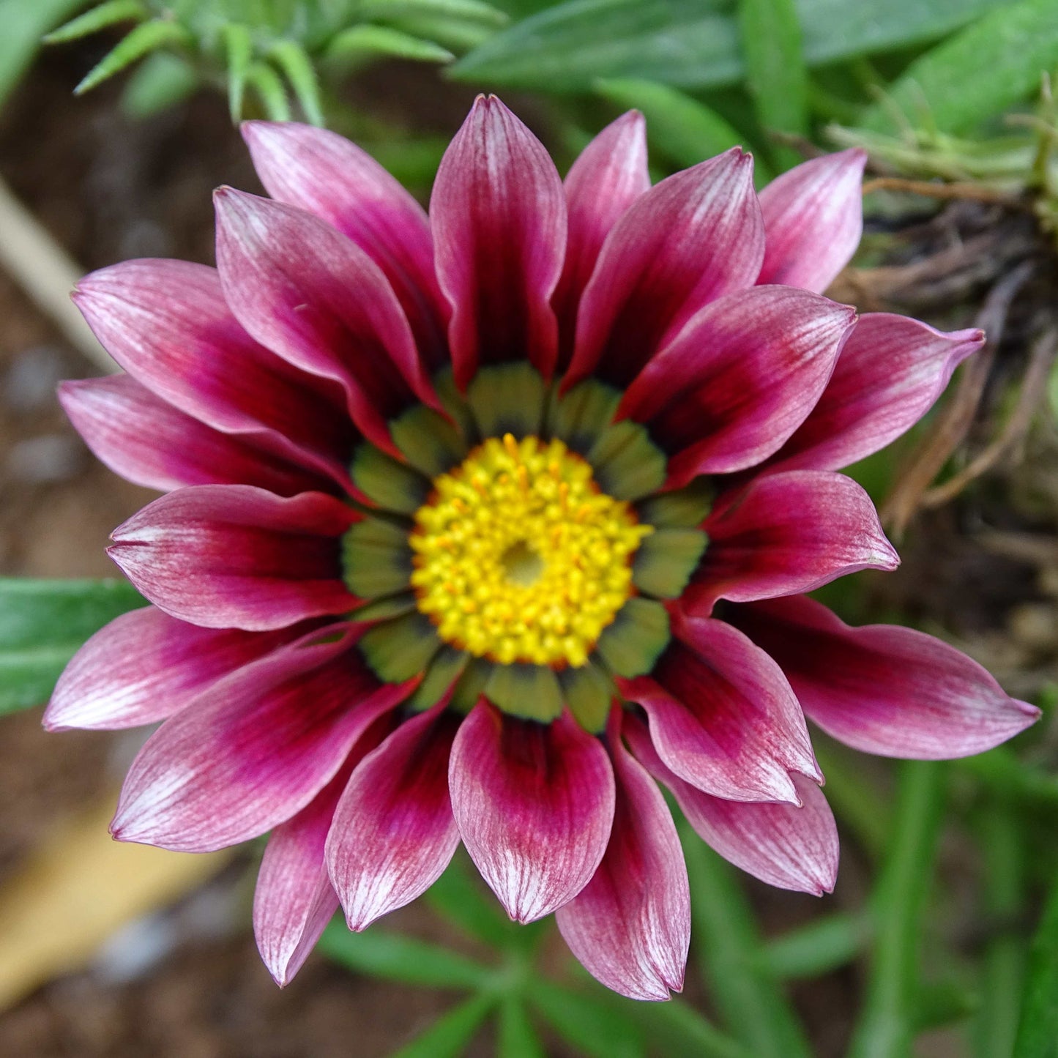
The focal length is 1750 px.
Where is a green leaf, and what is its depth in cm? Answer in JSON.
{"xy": [402, 960], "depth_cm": 17.7}
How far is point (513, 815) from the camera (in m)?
0.122
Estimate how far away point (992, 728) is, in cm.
12.1
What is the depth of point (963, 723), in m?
0.122
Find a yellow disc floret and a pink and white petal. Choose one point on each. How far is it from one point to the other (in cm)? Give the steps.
Yellow disc floret: at (523, 554), depth ≈ 15.1 cm
Pink and white petal: at (884, 684), depth ≈ 12.4 cm
Gap across the image ≈ 2.7 cm
Depth gap = 15.1 - 12.4 = 2.7 cm
Total distance = √(gap across the image² + depth gap²) = √(2.7² + 2.7²) = 3.8 cm
